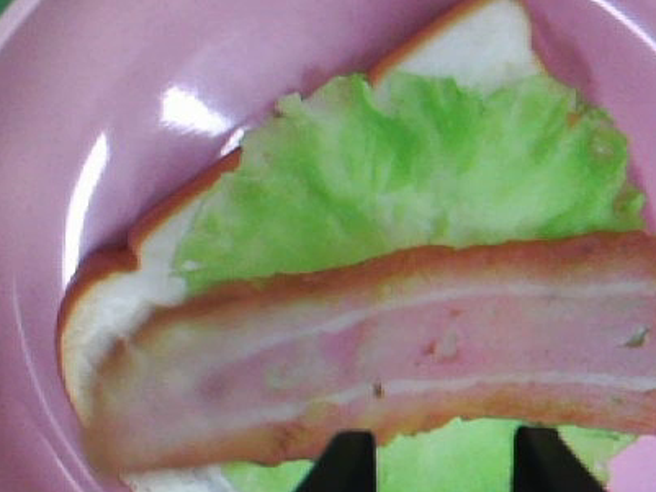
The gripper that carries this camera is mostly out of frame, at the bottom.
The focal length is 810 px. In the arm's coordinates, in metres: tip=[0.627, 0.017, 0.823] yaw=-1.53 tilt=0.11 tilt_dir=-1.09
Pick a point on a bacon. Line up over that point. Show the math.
Bacon: pixel (413, 350)
Where the gripper would land: (408, 338)
Gap right in the picture ≈ 0.002 m
Gap up in the picture ≈ -0.003 m
Picture right, in the arm's axes = (cos(yaw), sin(yaw)) = (cos(-1.53), sin(-1.53)) = (0.041, -0.999)
Picture up, in the arm's axes = (-sin(yaw), cos(yaw)) = (0.999, 0.041)
Move = gap right × picture right + gap up × picture up = 0.002 × (0.041, -0.999) + (-0.003) × (0.999, 0.041) = (-0.003, -0.002) m
New position = tip + move = (0.627, 0.017) + (-0.003, -0.002) = (0.624, 0.015) m
Length of the move = √((-0.003)² + (-0.002)²) = 0.004 m
Lined up to begin with (within 0.02 m)? 0.004 < 0.02, so yes
